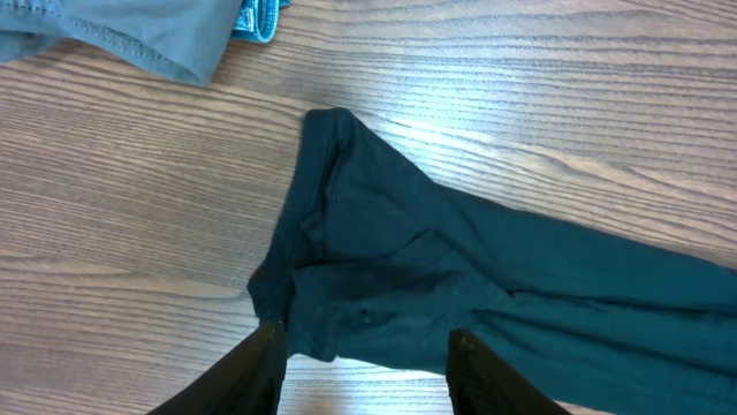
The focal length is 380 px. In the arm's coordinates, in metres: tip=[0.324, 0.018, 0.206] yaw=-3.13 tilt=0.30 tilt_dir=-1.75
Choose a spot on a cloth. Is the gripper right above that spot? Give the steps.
Cloth: at (405, 261)
Going straight down, the gripper lands at: (353, 210)
Gap right in the picture: about 0.043 m
Gap up in the picture: about -0.042 m
Picture right, in the arm's axes = (cos(yaw), sin(yaw)) = (cos(-3.13), sin(-3.13)) = (-1.000, -0.012)
Picture up, in the arm's axes = (-sin(yaw), cos(yaw)) = (0.012, -1.000)
Move = gap right * picture right + gap up * picture up = 0.043 * (-1.000, -0.012) + (-0.042) * (0.012, -1.000) = (-0.044, 0.041) m
Target = tip + move = (0.324, 0.018) + (-0.044, 0.041) = (0.280, 0.059) m
Length of the move = sqrt((-0.044)^2 + 0.041^2) = 0.060 m
Lined up (within 0.02 m)? 0.060 >= 0.02, so no
